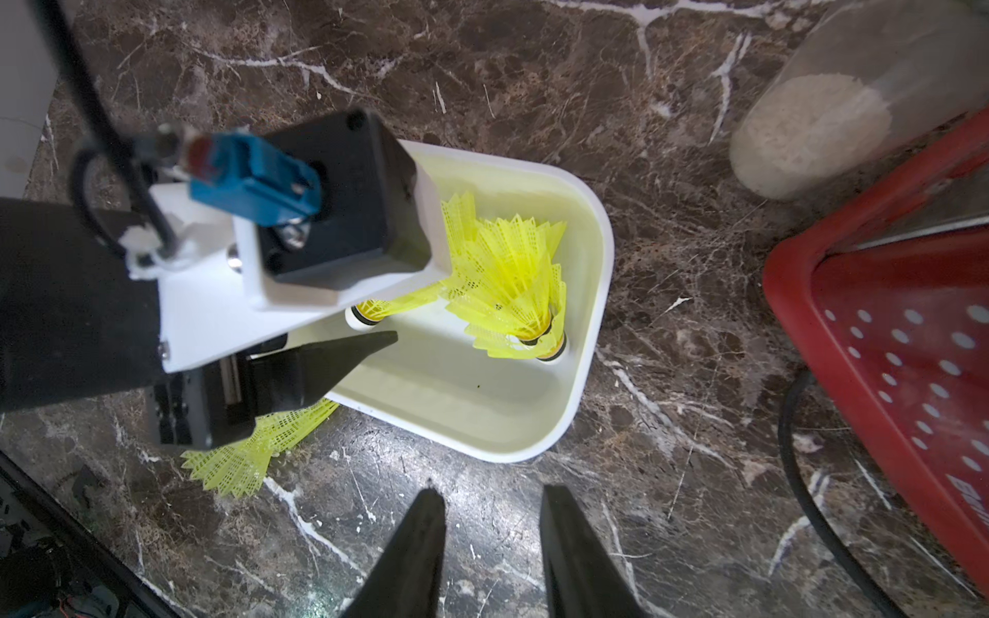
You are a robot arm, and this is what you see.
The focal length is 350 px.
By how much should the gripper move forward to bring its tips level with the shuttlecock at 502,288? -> 130 mm.
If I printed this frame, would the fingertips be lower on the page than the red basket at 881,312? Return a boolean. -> True.
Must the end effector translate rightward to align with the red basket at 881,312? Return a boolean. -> True
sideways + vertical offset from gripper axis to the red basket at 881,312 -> Right: 164 mm, up: 20 mm.
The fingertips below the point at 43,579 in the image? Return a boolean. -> False.
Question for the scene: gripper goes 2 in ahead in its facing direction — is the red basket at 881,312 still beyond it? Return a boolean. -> True
